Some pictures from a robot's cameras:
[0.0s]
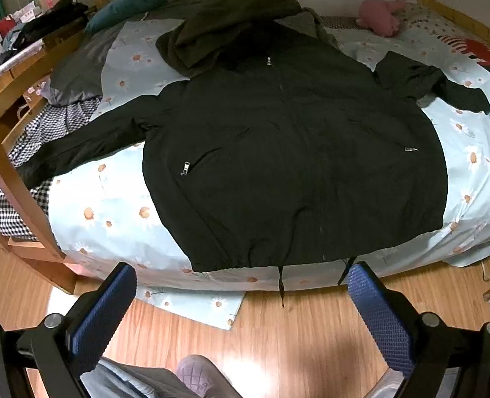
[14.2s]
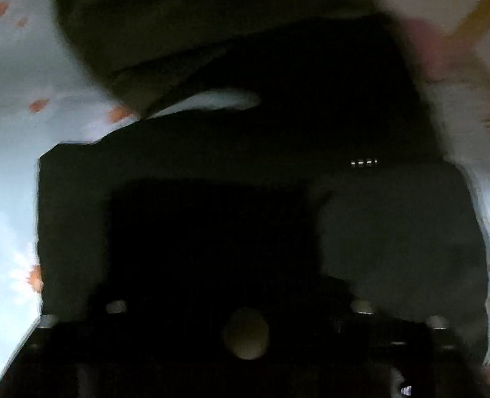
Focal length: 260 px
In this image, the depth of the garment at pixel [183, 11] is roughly 16.5 cm.
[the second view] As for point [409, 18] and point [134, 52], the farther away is point [409, 18].
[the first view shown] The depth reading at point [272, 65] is 60.2 cm.
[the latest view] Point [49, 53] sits 16.4 cm from the camera.
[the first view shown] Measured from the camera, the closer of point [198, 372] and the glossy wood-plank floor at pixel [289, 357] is point [198, 372].
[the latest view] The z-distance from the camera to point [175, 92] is 21.2 cm.
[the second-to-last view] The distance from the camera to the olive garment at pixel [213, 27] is 63.4 cm.
